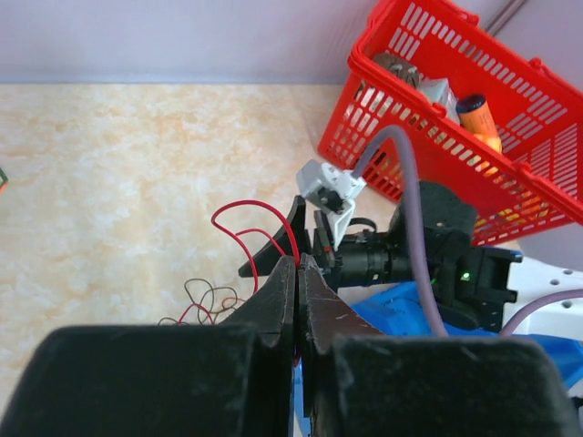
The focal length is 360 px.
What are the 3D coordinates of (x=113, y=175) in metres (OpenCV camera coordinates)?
(-0.285, -0.068, 0.551)

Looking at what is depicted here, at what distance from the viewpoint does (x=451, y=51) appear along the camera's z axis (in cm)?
70.2

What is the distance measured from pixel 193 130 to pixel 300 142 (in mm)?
204

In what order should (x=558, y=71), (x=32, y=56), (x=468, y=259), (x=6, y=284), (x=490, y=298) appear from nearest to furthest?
(x=490, y=298)
(x=468, y=259)
(x=6, y=284)
(x=32, y=56)
(x=558, y=71)

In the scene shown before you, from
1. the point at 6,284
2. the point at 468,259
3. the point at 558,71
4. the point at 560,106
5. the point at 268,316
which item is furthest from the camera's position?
the point at 558,71

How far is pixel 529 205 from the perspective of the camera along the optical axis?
1.800 ft

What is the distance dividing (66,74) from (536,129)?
2.969 feet

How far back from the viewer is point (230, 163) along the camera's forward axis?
0.632 m

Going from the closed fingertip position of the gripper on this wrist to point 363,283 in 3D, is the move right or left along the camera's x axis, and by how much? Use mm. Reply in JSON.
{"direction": "right", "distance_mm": 70}

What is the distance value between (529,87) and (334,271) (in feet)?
2.059

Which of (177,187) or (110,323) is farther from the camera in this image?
(177,187)

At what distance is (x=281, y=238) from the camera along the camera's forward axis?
1.334 feet

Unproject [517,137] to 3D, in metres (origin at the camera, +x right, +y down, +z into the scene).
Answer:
(0.482, -0.176, 0.766)

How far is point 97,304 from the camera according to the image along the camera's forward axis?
46.7 centimetres

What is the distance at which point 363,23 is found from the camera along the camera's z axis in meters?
0.711

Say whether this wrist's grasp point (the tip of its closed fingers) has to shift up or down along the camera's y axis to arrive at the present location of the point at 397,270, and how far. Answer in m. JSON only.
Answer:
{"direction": "down", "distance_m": 0.034}

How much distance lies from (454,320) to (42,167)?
58.6 cm

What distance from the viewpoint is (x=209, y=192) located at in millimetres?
593

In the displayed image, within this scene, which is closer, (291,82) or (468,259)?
(468,259)

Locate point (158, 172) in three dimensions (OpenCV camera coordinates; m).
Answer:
(-0.224, -0.076, 0.579)

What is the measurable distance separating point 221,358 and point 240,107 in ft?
2.332

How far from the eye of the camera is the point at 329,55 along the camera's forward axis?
0.759m

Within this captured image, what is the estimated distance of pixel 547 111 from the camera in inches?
27.77

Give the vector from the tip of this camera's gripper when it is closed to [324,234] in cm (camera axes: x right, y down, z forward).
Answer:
(2.7, -0.4, 19.6)

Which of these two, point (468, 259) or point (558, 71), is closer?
point (468, 259)

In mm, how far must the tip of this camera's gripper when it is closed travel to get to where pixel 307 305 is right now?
57
